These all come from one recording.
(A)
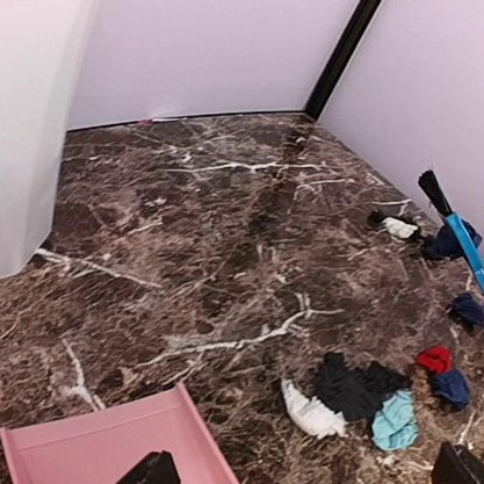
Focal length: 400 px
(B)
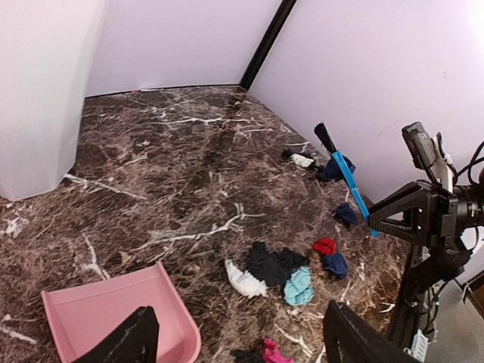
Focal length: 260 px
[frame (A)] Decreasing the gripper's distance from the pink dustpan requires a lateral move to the left.
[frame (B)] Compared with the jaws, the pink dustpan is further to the left in the image.
